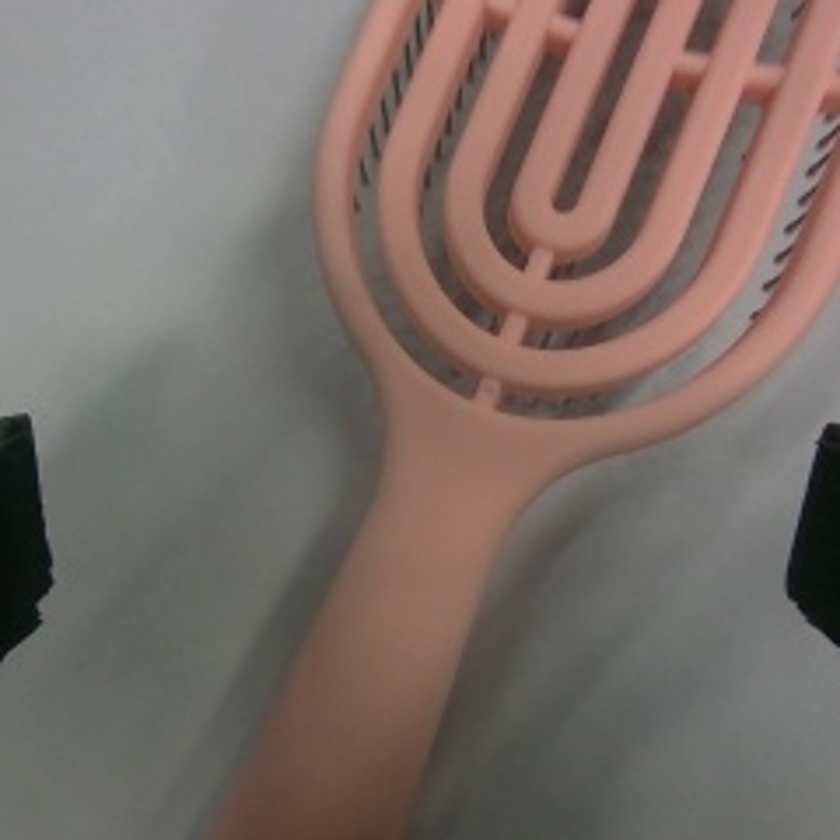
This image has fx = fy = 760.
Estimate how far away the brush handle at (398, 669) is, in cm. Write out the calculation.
Actual span ≈ 2.2 cm
Endpoints: (311, 630), (448, 692)
Span in pixels = √((448 − 311)² + (692 − 630)²) = 150 px
Depth = focal length × actual span / span in pixels = 760 × 2.2 / 150 = 11.1 cm
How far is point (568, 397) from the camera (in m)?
0.113
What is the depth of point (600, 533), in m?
0.131
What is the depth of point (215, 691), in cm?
13.9
